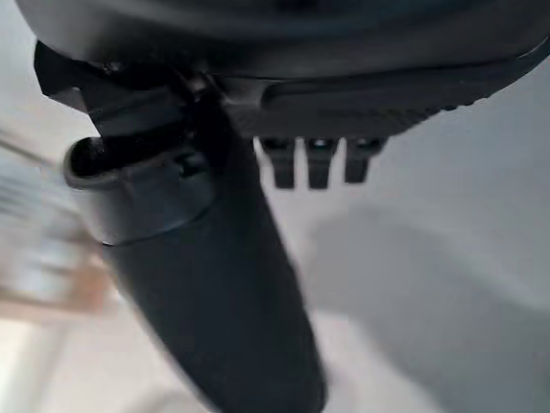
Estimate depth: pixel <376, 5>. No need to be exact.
Looks like 5 centimetres.

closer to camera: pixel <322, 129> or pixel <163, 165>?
Pixel <163, 165>, it seems.

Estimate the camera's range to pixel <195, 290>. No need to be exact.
It's roughly 7 centimetres from the lens.

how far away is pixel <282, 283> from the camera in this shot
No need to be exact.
It's roughly 8 centimetres from the lens.

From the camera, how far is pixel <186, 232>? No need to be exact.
About 6 centimetres.

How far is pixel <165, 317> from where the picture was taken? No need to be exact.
It's 7 centimetres away.

